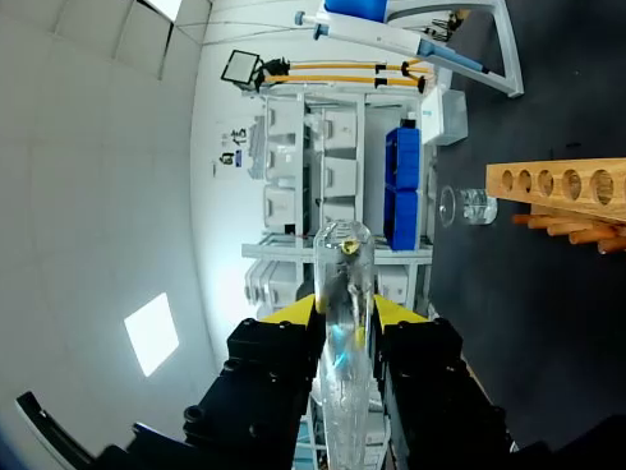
From where this photo was taken, how far away is point (460, 290), in m?

0.50 meters.

What's the camera's distance to the test tube at (344, 387), in m?

0.13 meters.

At what distance from the camera does point (165, 233) appear, in m?

2.24 meters.

I'd like the distance from the camera to point (512, 192). I need it in m.

0.19 meters.

How do point (401, 113) and point (487, 27) compare, which is closer to the camera?

Point (487, 27).

i need the depth for point (372, 146)
I need it in m.

2.22 meters.

how far point (378, 198) from the test tube at (344, 387)
I need it in m.

2.29 meters.

